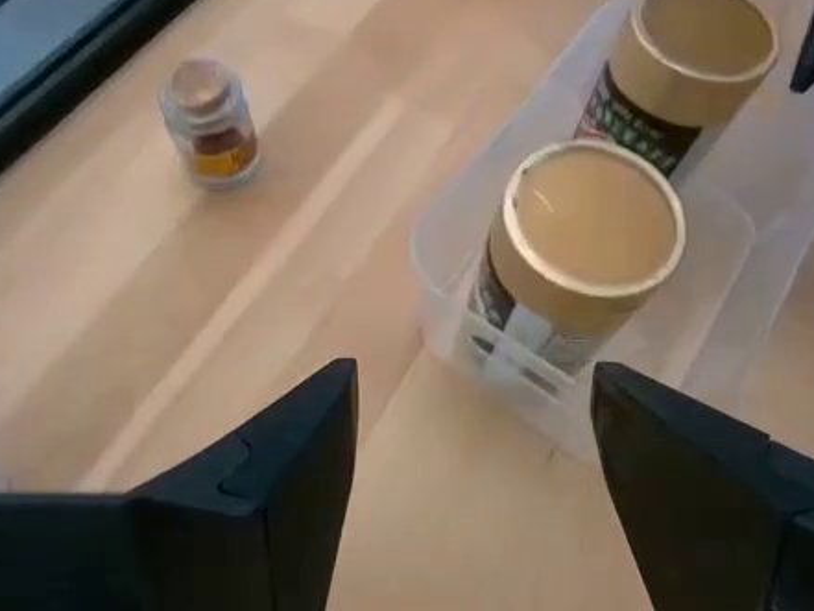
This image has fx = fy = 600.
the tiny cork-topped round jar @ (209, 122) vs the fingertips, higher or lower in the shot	higher
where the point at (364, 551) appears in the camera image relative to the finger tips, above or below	below
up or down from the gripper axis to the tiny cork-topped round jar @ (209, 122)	up
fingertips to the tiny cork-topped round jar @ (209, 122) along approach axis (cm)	19.6
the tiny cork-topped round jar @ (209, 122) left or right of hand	left
